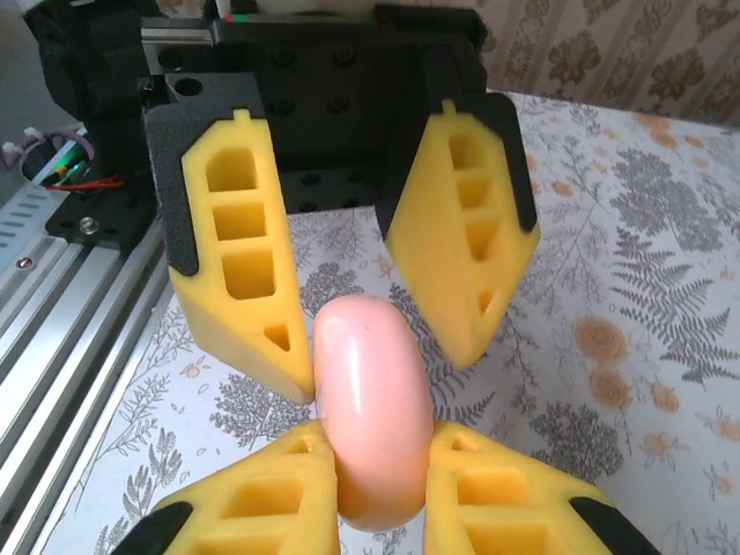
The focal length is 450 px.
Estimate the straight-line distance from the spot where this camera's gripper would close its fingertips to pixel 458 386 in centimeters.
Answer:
22.3

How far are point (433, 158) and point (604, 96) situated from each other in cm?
64.9

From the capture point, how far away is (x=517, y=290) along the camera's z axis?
14.28 inches

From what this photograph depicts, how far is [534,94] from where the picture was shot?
647 millimetres

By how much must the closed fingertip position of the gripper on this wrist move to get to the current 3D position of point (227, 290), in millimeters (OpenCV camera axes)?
(-31, -33, 0)

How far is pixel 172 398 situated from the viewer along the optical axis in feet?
0.926

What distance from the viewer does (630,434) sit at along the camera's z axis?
0.970 ft

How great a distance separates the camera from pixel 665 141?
528 millimetres

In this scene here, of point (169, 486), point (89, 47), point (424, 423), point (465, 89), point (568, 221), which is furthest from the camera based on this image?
point (568, 221)

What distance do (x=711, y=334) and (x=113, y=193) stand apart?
498mm

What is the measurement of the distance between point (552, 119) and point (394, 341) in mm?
533

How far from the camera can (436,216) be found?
119 mm

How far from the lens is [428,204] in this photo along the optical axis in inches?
4.84

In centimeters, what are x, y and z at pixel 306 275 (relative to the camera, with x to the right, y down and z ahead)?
(-5.2, -0.1, 35.3)

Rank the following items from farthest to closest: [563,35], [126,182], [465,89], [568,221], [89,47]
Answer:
1. [563,35]
2. [568,221]
3. [126,182]
4. [89,47]
5. [465,89]

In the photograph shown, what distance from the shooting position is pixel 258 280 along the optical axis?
103mm

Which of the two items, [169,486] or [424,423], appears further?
[169,486]

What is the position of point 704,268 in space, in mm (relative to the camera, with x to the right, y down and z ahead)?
(297, -7, 400)

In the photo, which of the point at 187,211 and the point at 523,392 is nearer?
the point at 187,211

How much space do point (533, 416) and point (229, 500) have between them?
0.889ft

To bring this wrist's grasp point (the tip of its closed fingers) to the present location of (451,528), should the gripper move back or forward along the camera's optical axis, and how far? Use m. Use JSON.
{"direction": "back", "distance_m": 0.037}

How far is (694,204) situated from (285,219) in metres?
0.502

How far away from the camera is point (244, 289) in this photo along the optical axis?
0.104 m

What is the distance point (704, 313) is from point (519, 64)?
41.5cm

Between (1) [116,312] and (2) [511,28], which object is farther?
(2) [511,28]

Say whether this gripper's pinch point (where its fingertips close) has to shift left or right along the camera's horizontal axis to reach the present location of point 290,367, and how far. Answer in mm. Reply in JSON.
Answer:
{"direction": "left", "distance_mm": 18}

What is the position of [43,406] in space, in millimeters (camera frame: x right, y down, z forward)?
(-202, 79, 274)
